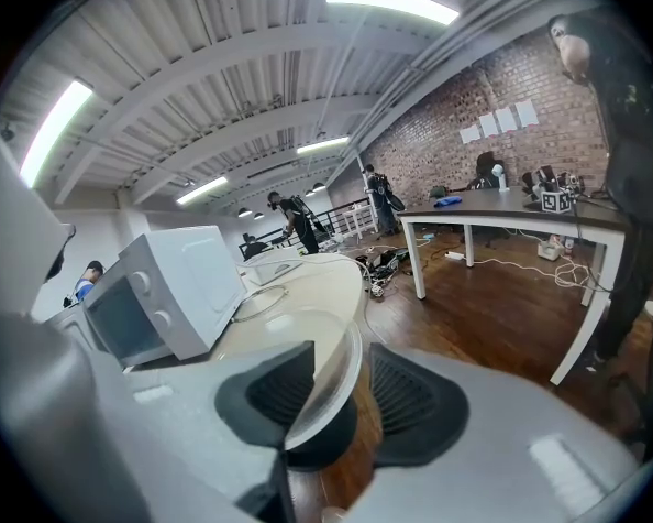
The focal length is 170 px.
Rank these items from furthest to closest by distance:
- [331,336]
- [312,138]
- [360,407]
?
1. [312,138]
2. [360,407]
3. [331,336]

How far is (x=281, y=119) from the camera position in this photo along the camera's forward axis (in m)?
2.202

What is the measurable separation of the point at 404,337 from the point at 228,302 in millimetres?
986

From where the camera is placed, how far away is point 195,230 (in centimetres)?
34.6

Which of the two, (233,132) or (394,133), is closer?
(233,132)

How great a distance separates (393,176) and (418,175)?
2.699ft

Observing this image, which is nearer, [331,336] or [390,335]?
[331,336]

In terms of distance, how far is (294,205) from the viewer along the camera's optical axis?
96.54 inches

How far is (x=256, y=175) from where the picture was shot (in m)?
4.096

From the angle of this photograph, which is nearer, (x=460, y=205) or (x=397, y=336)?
(x=460, y=205)

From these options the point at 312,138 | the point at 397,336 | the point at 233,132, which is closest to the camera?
the point at 397,336

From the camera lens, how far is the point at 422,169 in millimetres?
2533

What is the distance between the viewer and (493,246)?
132.6 centimetres

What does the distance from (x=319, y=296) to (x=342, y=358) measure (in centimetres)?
17.4

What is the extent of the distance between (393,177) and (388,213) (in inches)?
39.75

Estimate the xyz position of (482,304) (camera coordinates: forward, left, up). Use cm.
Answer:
(82.8, -104.7, -29.2)

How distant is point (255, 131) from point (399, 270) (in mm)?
2986

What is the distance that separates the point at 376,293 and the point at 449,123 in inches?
104.87

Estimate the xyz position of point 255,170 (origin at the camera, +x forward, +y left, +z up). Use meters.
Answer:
(3.895, 1.884, 2.378)

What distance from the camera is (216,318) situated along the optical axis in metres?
0.306

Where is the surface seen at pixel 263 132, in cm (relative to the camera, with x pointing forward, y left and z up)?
(225.4, 106.7, 209.5)

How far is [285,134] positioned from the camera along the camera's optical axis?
3.107 meters

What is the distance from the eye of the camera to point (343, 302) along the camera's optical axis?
295 millimetres
